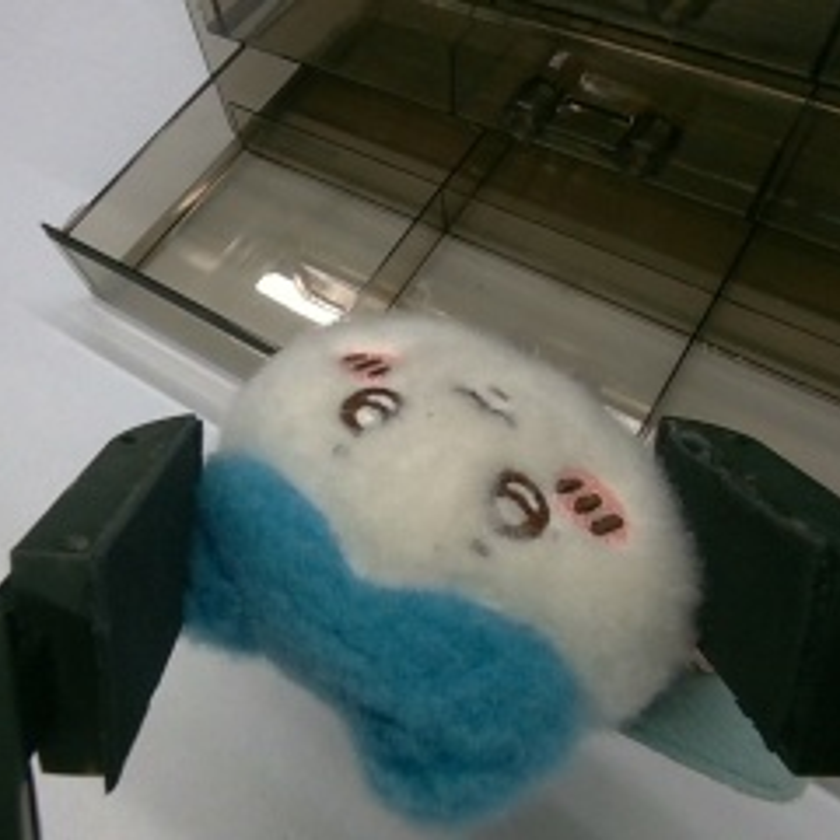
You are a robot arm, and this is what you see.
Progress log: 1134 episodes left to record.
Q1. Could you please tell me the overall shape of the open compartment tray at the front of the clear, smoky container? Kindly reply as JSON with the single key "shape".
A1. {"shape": "rectangular"}

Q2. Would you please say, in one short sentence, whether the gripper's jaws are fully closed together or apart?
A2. The gripper's jaws are apart, so it is not fully closed.

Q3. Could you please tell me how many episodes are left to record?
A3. 1134 episodes

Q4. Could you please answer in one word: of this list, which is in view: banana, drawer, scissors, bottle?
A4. Drawer

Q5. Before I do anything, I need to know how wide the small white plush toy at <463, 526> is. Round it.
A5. Around 5 centimetres.

